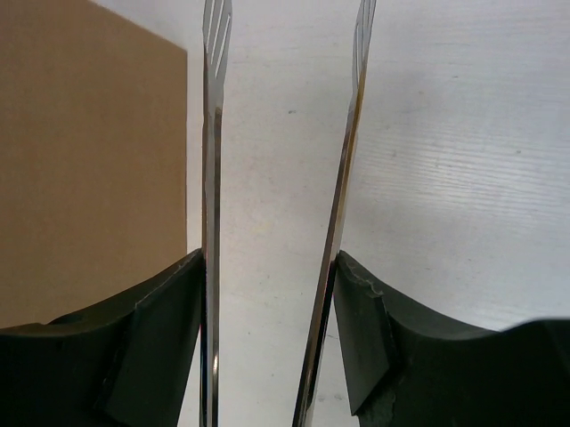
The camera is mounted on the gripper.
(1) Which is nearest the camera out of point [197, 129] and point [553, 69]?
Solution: Point [553, 69]
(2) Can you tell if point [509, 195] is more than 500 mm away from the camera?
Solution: No
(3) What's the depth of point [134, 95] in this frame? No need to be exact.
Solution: Approx. 289 mm
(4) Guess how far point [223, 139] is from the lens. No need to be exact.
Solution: Approx. 335 mm
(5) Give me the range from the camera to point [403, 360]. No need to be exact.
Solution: Approx. 63 mm
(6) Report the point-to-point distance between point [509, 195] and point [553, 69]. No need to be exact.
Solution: Approx. 85 mm
